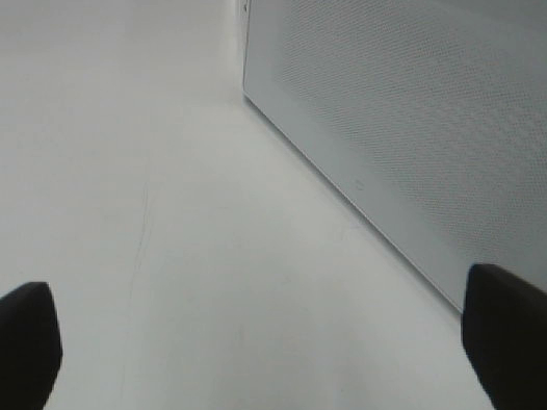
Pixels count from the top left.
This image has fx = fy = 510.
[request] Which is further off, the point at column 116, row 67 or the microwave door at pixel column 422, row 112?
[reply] I'd go with the point at column 116, row 67.
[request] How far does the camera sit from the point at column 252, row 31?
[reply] Approximately 48.0 centimetres.
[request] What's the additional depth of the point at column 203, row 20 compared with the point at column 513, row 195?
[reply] About 31.1 centimetres further away.
